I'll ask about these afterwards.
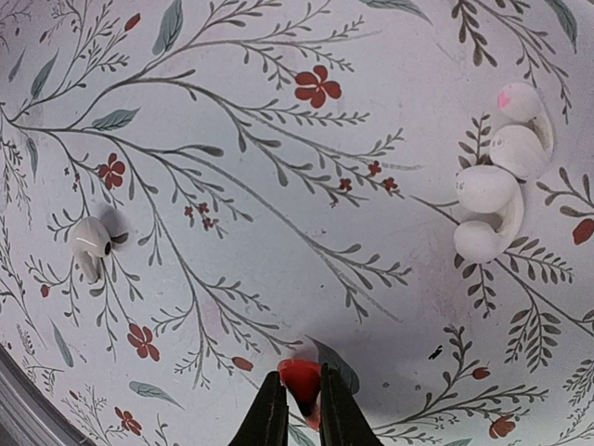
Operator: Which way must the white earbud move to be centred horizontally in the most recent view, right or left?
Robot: Right.
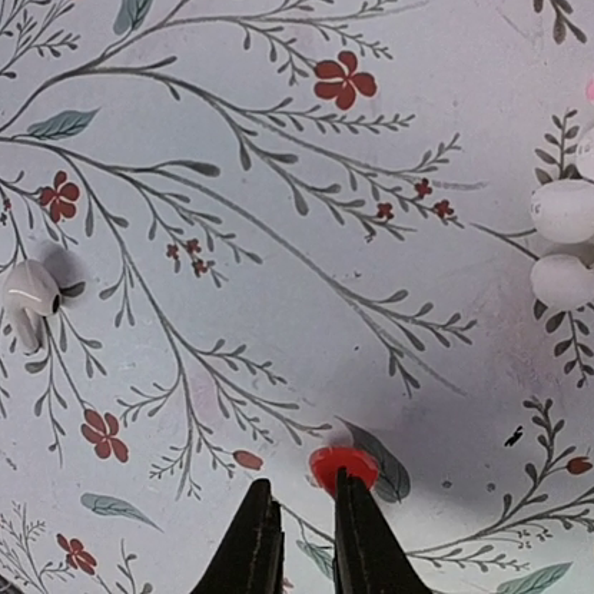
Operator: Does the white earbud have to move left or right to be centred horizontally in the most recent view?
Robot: Right.
